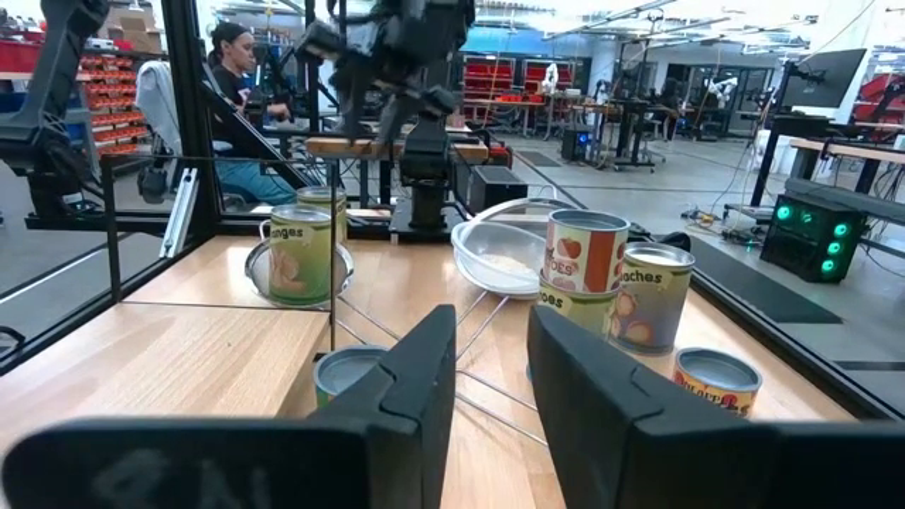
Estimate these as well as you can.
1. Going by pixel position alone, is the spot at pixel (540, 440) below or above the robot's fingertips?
Below.
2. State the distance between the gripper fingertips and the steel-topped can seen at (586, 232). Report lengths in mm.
257 mm.
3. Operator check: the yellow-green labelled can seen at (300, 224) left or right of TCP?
Left.
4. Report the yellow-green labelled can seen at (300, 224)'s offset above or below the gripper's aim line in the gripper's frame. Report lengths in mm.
Down 75 mm.
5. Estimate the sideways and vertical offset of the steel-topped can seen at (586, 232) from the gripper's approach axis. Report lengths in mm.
Right 91 mm, down 50 mm.
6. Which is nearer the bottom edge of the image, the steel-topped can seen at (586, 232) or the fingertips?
The fingertips.
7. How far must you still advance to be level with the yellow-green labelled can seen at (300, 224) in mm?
339 mm.
